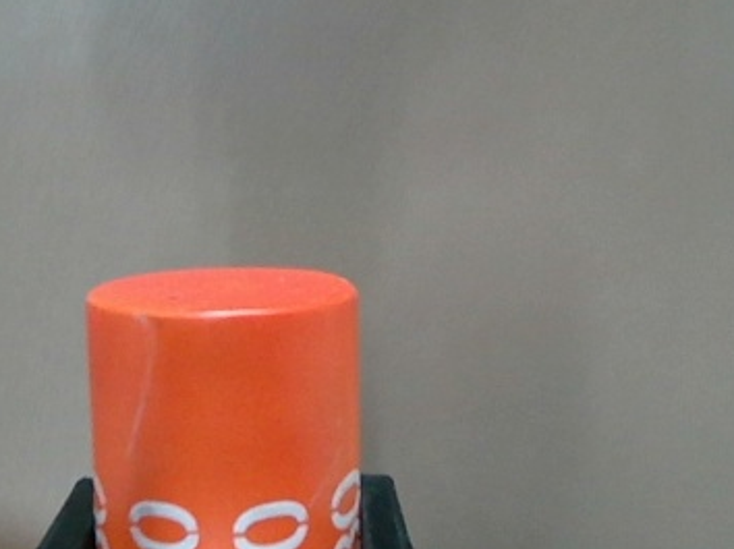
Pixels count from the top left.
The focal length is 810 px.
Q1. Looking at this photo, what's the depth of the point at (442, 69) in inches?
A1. 9.9 inches

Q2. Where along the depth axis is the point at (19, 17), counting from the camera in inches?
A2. 9.0 inches

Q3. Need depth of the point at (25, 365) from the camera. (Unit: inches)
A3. 9.6 inches

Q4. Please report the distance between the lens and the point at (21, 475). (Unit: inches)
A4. 9.8 inches

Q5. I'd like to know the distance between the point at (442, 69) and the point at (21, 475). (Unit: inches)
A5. 7.3 inches

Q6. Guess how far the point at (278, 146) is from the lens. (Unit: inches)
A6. 9.7 inches

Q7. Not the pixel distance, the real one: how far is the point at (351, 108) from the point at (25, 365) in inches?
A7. 5.1 inches

